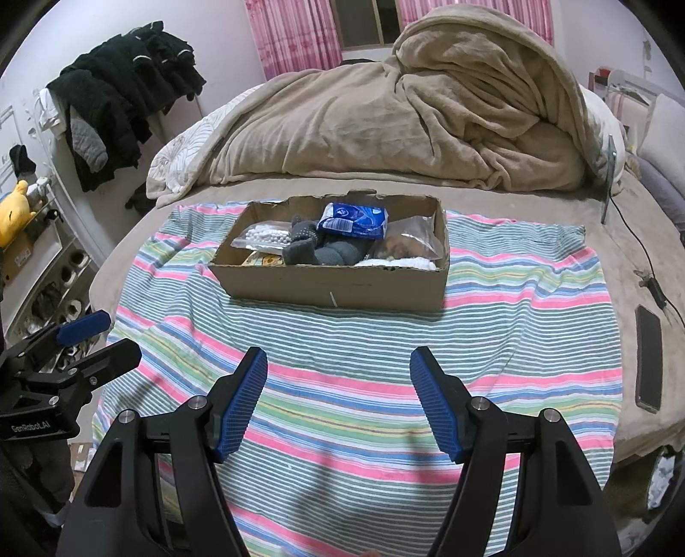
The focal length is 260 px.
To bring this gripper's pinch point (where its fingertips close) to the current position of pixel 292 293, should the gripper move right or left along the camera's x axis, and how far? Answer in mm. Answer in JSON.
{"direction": "left", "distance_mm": 51}

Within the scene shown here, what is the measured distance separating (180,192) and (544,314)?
0.87m

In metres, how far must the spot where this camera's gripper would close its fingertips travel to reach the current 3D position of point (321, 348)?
0.14

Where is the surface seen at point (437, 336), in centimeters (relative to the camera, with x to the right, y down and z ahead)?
(9.6, 5.5, 24.0)

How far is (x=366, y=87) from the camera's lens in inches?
20.77

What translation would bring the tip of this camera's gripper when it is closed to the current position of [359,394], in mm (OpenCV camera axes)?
(19, 71, 104)

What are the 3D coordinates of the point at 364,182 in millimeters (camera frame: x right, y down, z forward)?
(53, -200, 512)

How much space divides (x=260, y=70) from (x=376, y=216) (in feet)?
10.39

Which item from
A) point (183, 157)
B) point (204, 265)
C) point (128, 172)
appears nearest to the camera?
point (204, 265)

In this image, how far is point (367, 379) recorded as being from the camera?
0.778ft

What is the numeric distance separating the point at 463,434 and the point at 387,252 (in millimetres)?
233

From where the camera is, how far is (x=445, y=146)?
42.0 cm

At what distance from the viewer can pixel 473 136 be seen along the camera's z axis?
0.41 meters

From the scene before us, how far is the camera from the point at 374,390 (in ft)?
0.76

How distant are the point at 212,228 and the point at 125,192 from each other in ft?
5.24

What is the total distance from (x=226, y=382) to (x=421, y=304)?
206 mm

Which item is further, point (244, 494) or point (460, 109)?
point (460, 109)

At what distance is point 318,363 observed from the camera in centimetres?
25.4

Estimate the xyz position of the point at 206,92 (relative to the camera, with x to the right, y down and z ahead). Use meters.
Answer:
(-1.152, -1.633, 1.646)

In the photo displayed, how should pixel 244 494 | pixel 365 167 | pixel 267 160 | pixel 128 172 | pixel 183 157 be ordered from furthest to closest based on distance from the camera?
pixel 128 172, pixel 183 157, pixel 267 160, pixel 365 167, pixel 244 494

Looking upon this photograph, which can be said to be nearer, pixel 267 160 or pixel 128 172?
pixel 267 160

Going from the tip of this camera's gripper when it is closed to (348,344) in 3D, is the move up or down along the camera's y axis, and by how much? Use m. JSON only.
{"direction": "down", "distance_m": 0.026}

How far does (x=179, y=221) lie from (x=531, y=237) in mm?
616

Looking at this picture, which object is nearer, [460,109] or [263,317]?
[263,317]

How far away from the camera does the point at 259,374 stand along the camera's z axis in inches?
4.21

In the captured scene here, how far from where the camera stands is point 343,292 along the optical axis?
0.26 m

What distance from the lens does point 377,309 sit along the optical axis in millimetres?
269
